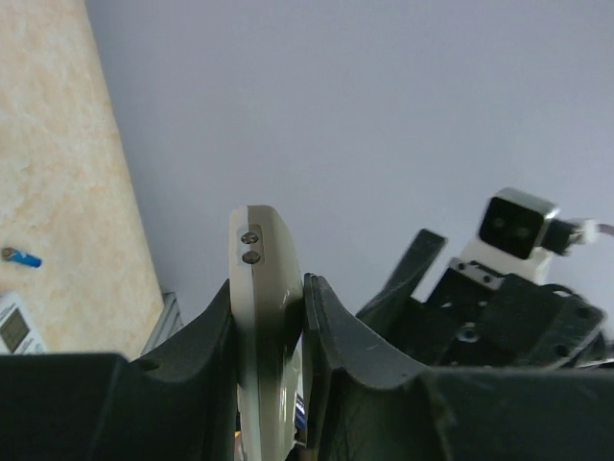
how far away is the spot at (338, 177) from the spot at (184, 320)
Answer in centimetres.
I'd say 43.0 centimetres.
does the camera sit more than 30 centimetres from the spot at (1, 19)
Yes
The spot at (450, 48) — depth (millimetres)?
I'd estimate 737 millimetres.
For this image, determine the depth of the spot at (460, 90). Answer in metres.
Its depth is about 0.760 metres.
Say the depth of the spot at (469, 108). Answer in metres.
Roughly 0.770 metres.
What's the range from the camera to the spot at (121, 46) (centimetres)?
The spot at (121, 46) sits about 68.1 centimetres away.
